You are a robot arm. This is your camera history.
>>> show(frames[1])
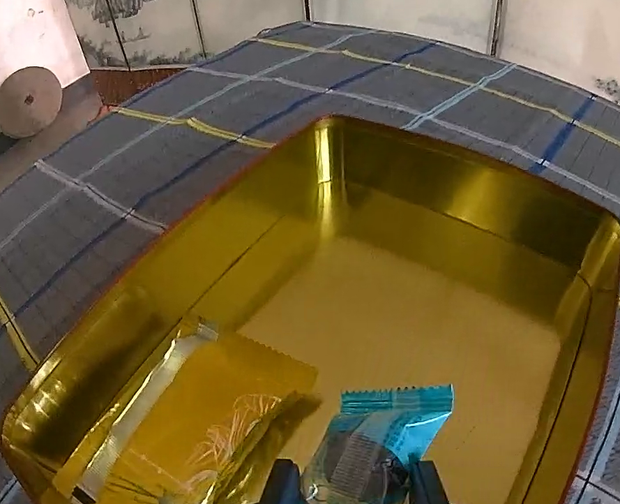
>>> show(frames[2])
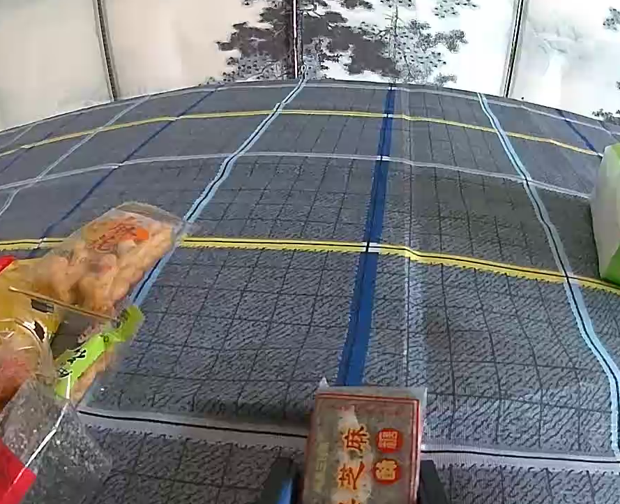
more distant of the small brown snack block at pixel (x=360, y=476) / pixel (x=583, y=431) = pixel (x=583, y=431)
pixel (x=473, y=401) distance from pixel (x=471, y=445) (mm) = 18
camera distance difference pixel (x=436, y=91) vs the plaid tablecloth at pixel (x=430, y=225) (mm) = 239
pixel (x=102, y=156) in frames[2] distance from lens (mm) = 359
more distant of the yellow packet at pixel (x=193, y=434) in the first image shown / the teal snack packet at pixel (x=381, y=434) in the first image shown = yellow packet
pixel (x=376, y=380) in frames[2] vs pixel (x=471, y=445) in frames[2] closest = pixel (x=471, y=445) in frames[2]
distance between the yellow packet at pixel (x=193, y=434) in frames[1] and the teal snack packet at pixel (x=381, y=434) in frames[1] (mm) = 76
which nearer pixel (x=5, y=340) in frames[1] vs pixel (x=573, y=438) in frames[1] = pixel (x=573, y=438) in frames[1]
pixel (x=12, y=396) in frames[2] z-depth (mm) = 112
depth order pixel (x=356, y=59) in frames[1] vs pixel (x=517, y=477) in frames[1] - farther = pixel (x=356, y=59) in frames[1]
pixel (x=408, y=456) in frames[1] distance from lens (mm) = 103
